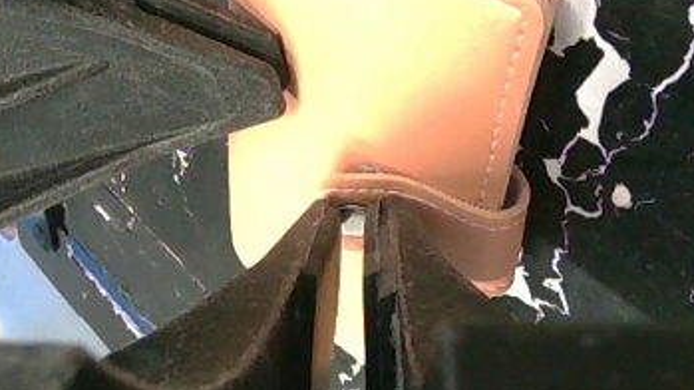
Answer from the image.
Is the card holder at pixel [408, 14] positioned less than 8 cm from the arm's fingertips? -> Yep
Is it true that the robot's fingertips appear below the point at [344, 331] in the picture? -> Nope
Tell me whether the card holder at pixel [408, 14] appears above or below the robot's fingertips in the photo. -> Above
